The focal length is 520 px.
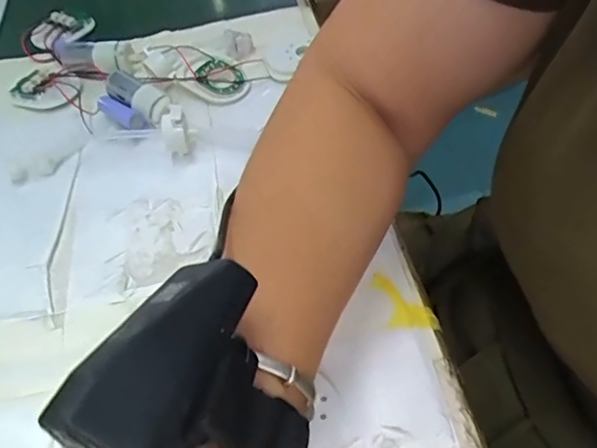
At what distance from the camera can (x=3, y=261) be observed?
0.34 meters

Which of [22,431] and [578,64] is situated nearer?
[578,64]

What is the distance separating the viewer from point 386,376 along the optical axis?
0.28 m

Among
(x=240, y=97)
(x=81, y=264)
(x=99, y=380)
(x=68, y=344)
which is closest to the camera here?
(x=99, y=380)

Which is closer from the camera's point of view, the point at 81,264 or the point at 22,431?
the point at 22,431

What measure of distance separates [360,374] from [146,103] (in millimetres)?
256

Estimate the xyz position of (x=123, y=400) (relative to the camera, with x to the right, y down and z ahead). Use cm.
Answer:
(-4.7, 4.7, 14.0)

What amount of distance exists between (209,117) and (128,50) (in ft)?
0.36

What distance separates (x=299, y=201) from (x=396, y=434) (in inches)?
5.14

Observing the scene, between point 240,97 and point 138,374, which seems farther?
point 240,97

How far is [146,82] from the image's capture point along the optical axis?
1.359 feet

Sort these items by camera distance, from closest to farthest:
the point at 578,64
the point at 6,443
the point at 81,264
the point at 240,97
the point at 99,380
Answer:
the point at 99,380
the point at 578,64
the point at 6,443
the point at 81,264
the point at 240,97

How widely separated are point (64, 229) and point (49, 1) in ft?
1.48

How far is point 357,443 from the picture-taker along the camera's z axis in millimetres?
263

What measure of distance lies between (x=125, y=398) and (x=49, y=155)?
0.30 m

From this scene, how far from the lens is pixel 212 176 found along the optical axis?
387mm

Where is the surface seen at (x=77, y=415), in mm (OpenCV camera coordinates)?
(-57, 49, 135)

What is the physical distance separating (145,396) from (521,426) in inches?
10.39

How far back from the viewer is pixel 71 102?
43.4cm

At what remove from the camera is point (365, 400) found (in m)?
0.28

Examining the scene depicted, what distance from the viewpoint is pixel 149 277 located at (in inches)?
13.11

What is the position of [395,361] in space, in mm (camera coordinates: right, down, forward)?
(54, 76, 288)

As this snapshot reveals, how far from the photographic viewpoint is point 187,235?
1.149ft
